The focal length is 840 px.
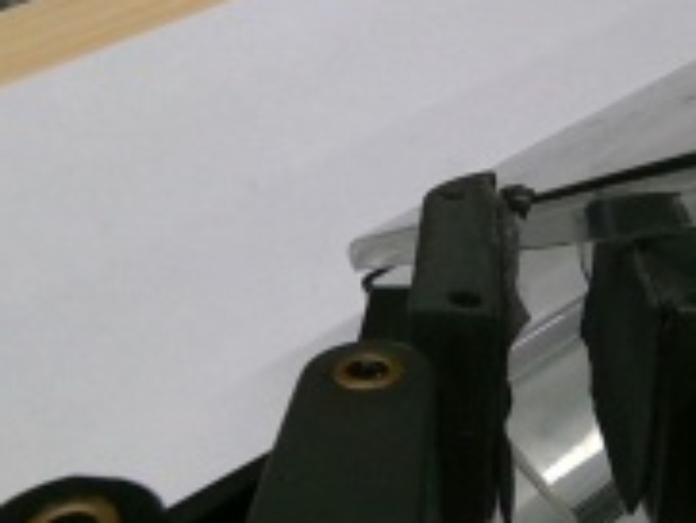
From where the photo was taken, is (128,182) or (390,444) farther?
(128,182)

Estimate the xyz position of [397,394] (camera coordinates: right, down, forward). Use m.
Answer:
(0.005, 0.012, 0.074)

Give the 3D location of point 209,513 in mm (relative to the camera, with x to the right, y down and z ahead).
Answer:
(-11, 21, 73)

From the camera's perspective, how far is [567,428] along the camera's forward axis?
0.641ft

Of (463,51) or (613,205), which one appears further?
(463,51)

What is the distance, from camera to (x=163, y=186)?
28.1cm

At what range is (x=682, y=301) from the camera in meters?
0.078

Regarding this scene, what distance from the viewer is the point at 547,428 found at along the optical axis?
196mm

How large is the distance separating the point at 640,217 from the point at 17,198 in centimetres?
23.8

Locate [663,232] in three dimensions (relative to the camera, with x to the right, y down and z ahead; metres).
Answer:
(0.036, -0.003, 0.092)

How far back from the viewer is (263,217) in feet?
0.864

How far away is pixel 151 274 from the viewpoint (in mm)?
254

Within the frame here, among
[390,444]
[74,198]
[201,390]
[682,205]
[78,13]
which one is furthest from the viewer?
[78,13]

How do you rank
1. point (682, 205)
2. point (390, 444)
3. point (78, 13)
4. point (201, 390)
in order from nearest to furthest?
point (390, 444) < point (682, 205) < point (201, 390) < point (78, 13)

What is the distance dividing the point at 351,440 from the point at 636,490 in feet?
0.122

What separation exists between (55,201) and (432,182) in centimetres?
12.0

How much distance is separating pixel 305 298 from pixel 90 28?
21.8cm

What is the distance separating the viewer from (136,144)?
297mm

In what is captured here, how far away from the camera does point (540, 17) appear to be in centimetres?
31.4

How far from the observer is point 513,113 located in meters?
0.278

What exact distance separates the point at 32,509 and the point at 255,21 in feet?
0.965

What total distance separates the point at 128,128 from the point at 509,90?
5.21 inches
